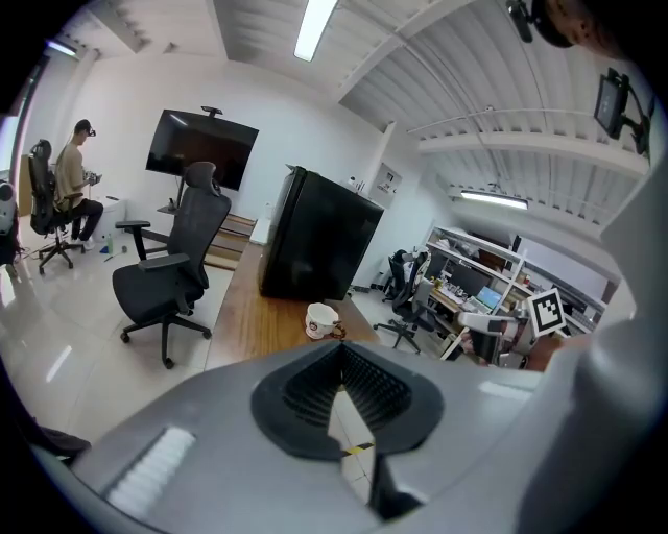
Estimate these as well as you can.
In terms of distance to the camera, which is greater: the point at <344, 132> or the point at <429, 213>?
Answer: The point at <429, 213>.
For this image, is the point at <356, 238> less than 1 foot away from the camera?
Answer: Nope.
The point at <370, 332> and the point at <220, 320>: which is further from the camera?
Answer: The point at <370, 332>.
